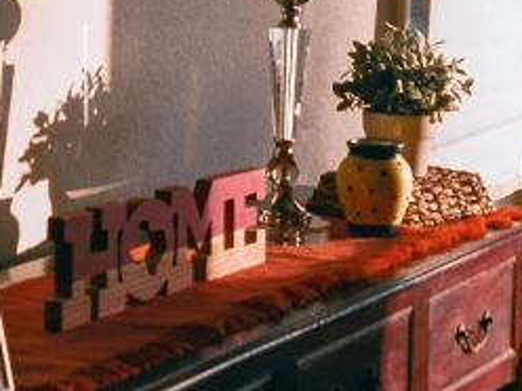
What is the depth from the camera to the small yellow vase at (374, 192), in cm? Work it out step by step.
Opposite edges: (370, 139), (370, 235)
Actual span across the view ≈ 14.2 cm
Span in pixels = 235 - 139 = 96 px
Focal length ≈ 1680 px
Depth = focal length × actual span / span in pixels = 1680 × 14.2 / 96 = 248.5 cm
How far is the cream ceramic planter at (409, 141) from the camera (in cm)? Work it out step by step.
Opposite edges: (362, 129), (434, 129)
Actual span across the view ≈ 11.6 cm
Span in pixels = 434 - 362 = 72 px
Depth = focal length × actual span / span in pixels = 1680 × 11.6 / 72 = 270.7 cm
